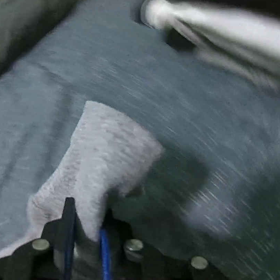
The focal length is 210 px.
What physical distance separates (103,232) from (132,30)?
0.40 meters

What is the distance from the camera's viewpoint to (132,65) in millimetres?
319

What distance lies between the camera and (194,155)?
0.624 feet

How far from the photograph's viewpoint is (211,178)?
171mm

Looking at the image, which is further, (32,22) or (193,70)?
(32,22)

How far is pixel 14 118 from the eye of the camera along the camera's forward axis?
389 mm

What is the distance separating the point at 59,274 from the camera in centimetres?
6.0

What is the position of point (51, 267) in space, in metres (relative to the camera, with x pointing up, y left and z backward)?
(-0.047, 0.030, -0.063)

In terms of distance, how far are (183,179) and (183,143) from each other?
38mm

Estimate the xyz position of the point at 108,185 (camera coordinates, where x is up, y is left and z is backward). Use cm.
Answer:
(-2.2, 1.5, -10.3)

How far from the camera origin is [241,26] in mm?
152

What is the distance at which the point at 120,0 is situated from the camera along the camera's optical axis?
513 millimetres

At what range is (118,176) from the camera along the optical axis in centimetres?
10.6

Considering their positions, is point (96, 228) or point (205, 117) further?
point (205, 117)

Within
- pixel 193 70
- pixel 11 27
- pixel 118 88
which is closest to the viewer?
pixel 193 70

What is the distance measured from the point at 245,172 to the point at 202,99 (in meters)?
0.10

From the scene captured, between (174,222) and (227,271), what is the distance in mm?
61

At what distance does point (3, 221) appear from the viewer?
231mm

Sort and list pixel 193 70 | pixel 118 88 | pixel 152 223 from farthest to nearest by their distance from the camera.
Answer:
pixel 118 88 → pixel 193 70 → pixel 152 223

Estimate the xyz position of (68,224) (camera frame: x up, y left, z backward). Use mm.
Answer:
(-38, 31, -86)

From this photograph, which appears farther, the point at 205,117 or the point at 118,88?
the point at 118,88

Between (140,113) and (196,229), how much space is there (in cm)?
14.9
